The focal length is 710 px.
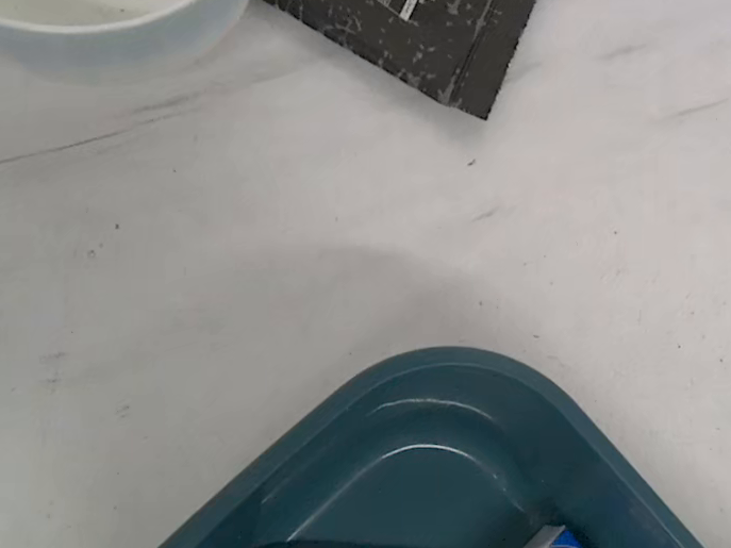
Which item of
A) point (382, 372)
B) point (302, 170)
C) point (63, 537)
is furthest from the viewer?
point (302, 170)

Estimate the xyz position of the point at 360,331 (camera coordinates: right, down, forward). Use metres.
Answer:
(0.000, 0.021, 0.267)

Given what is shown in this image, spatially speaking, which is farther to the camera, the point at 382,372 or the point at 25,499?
the point at 25,499

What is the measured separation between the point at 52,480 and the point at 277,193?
117 mm

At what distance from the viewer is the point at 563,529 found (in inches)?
8.64

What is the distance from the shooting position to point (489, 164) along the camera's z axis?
292 millimetres

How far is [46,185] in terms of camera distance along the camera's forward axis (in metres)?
0.274

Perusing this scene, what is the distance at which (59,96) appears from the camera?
28.5 cm

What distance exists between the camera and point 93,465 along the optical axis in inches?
9.69

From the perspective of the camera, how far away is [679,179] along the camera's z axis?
0.298 meters

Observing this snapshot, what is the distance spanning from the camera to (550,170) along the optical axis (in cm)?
29.4

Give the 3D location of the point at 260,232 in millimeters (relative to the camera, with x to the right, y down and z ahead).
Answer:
(-35, -12, 275)

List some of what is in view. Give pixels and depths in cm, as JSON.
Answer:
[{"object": "storage box", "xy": [422, 455], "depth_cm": 25.1}, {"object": "table", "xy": [665, 245], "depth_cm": 28.8}]

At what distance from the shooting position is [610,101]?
12.08 inches

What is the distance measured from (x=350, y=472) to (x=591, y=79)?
186mm

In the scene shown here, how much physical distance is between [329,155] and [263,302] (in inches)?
2.34

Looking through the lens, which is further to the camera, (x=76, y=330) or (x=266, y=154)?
(x=266, y=154)

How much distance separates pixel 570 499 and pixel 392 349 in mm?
83
